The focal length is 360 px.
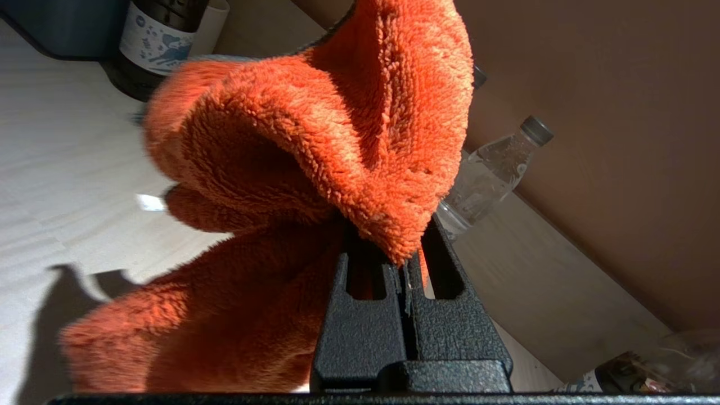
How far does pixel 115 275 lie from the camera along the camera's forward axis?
0.220 metres

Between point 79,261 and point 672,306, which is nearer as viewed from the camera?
point 79,261

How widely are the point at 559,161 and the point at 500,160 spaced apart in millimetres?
122

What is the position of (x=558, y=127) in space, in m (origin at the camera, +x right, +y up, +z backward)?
(0.221, 0.086, -0.403)

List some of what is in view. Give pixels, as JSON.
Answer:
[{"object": "cloth", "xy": [314, 145]}]

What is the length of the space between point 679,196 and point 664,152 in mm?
52

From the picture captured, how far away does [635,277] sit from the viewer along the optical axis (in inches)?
16.63

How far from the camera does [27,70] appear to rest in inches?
11.69

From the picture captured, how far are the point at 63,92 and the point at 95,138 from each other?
0.189 ft

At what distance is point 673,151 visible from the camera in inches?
14.66

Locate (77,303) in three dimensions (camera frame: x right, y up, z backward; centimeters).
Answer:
(-15.7, -5.5, -19.9)

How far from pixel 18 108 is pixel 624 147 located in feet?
1.803

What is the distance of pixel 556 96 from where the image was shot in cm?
39.4

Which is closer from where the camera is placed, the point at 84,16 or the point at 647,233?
the point at 84,16

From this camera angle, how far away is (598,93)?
1.245 ft

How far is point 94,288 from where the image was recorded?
209 millimetres

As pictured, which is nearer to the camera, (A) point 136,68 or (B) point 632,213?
(A) point 136,68

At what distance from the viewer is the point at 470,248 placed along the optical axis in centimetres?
41.8
